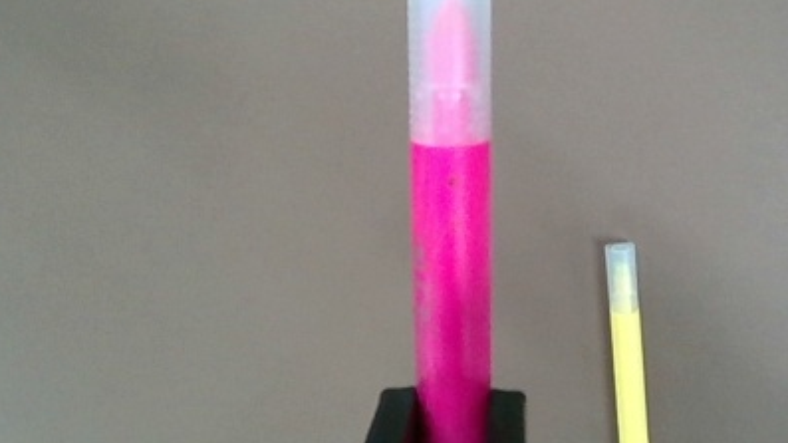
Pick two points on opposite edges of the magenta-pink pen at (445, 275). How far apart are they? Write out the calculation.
Real span ≈ 1.5 cm
Endpoints: (413, 276), (491, 275)
Span in pixels = √((491 − 413)² + (276 − 275)²) = 78 px
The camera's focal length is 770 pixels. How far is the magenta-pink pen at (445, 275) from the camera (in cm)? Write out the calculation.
Depth = focal length × real span / span in pixels = 770 × 1.5 / 78 = 14.8 cm
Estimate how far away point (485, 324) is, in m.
0.148
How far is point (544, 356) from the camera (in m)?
0.416
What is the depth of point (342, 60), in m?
0.383
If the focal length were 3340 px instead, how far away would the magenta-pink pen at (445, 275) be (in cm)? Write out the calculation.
Depth = focal length × real span / span in pixels = 3340 × 1.5 / 78 = 64.2 cm
